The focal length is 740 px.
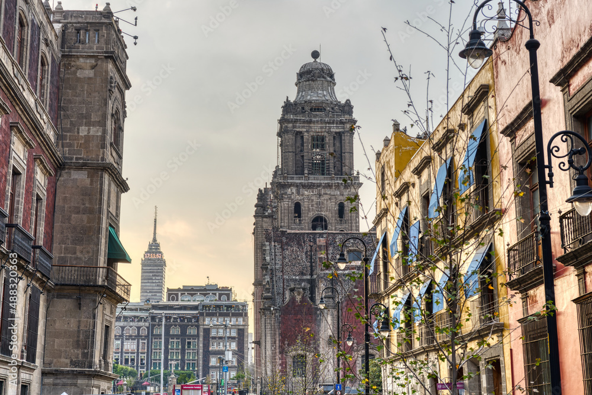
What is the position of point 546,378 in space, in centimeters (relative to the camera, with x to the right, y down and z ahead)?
(549, 397, 1623)

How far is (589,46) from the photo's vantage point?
46.3ft

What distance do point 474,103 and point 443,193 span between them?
339cm

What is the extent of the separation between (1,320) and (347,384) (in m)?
45.3

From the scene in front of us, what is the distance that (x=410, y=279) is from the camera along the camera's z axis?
27.2m

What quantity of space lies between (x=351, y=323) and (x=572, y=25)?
53950mm

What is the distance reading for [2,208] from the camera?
62.9ft

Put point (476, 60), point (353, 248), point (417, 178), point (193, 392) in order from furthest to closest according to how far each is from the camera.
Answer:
point (353, 248), point (193, 392), point (417, 178), point (476, 60)

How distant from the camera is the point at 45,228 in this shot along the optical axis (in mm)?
25594

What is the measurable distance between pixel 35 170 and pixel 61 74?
6.23 metres

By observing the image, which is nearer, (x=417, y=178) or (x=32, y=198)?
(x=32, y=198)

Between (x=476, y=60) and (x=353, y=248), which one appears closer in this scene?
(x=476, y=60)

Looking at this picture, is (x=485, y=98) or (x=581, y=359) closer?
(x=581, y=359)

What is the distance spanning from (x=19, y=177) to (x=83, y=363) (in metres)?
7.89

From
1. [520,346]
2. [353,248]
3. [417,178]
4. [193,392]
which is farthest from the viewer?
[353,248]

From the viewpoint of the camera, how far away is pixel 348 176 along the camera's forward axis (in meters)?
12.0

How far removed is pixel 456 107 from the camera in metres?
23.8

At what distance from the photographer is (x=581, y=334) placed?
14.4 meters

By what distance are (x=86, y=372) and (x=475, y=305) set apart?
13.6 meters

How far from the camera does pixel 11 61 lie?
65.6ft

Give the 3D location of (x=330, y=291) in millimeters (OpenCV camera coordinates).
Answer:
(3409, 9267, 72750)

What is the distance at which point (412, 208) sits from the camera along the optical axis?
2956cm

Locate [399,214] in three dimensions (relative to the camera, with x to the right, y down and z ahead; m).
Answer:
(4.48, 0.74, 32.03)
